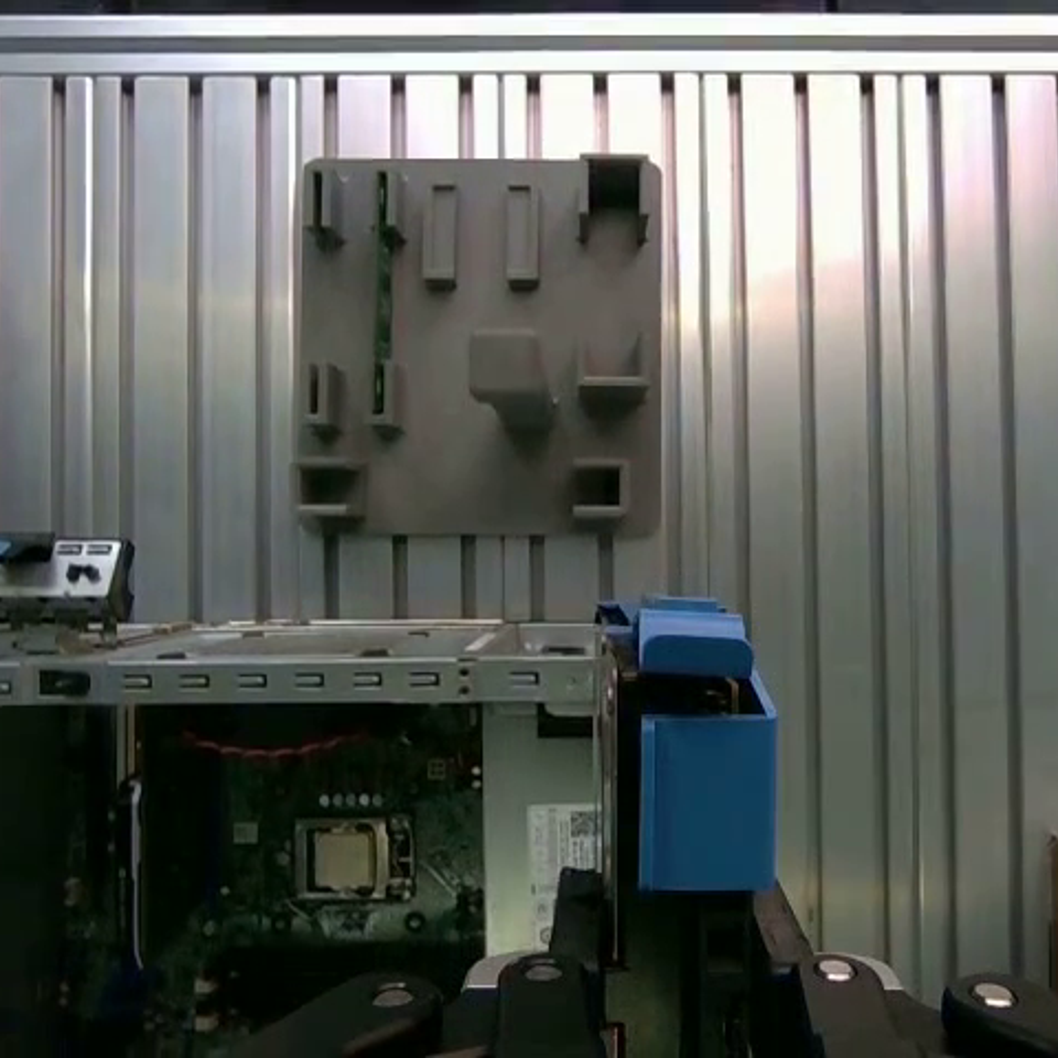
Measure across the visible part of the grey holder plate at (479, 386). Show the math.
Physical size ≈ 21.3 cm
Edges: (479, 162), (479, 532)
Size in pixels = 532 − 162 = 370 px
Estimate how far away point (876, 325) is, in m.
0.513
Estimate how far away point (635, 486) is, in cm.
50.3
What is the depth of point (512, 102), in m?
0.510
